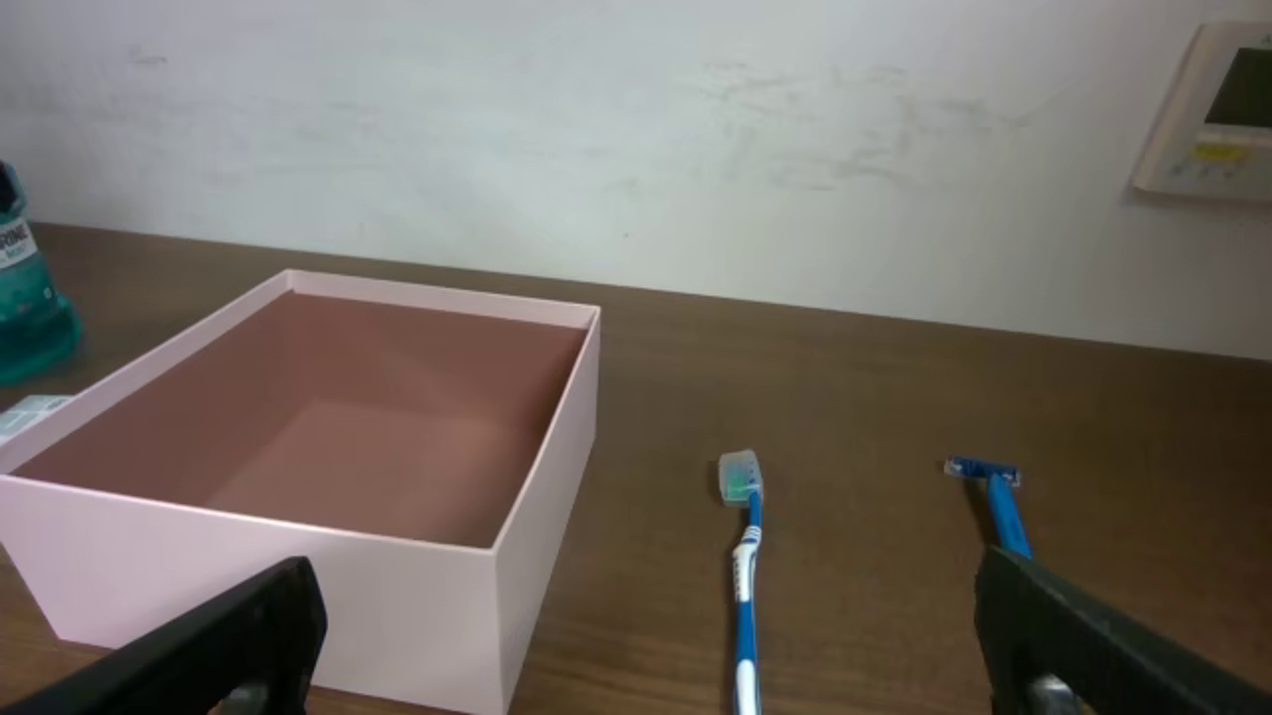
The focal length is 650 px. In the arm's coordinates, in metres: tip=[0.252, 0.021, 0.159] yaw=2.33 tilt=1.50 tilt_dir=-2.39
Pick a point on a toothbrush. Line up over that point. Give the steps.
Toothbrush: at (740, 467)
Where the gripper would land: below the picture
Error right in the picture ~ 0.073 m
Error up in the picture ~ 0.230 m
Picture right, in the arm's axes = (cos(yaw), sin(yaw)) = (cos(2.33), sin(2.33)) = (-0.688, 0.725)
Picture up, in the arm's axes = (-sin(yaw), cos(yaw)) = (-0.725, -0.688)
Move = error right * picture right + error up * picture up = 0.073 * (-0.688, 0.725) + 0.230 * (-0.725, -0.688) = (-0.217, -0.105) m
New position = tip + move = (0.252, 0.021) + (-0.217, -0.105) = (0.035, -0.084) m
Distance to move = sqrt((-0.217)**2 + (-0.105)**2) = 0.241 m
Lined up already (within 0.02 m)? 0.241 >= 0.02, so no
